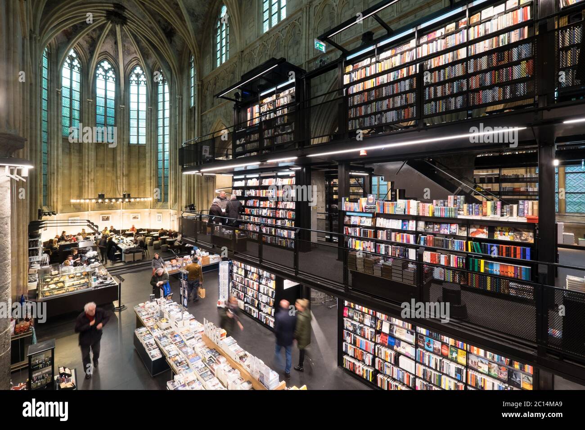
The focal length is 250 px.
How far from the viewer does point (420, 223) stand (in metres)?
4.70

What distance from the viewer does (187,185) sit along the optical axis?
1752 centimetres

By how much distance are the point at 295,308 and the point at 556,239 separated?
4.78 m

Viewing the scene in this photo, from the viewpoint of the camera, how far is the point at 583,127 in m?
2.97

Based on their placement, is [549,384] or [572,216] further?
[572,216]

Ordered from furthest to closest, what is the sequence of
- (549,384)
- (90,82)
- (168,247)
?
(90,82) > (168,247) > (549,384)

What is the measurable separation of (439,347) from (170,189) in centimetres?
2014

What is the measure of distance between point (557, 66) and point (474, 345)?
3.32 metres

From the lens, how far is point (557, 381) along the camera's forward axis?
14.6 ft

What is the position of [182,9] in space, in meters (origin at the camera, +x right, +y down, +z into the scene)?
(-6.60, -12.32, 14.72)

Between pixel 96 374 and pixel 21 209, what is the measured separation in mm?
6772

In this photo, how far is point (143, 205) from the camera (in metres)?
21.0

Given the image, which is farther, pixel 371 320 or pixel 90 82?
pixel 90 82

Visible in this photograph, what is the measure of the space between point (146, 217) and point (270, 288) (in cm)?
1788

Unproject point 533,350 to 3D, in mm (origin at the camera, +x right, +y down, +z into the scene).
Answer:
(2671, 1499, 2719)

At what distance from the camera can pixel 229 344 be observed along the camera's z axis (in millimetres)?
5164

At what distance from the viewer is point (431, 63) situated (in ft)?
14.3

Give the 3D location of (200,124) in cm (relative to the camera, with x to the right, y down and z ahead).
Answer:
(-607, -595, 1619)

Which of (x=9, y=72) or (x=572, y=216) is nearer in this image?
(x=9, y=72)

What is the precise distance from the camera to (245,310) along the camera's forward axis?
8.65m

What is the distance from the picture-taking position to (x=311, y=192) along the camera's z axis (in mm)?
7340

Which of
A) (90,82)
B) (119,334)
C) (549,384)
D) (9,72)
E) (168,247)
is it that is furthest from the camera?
(90,82)

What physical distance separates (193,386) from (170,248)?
12.6 m
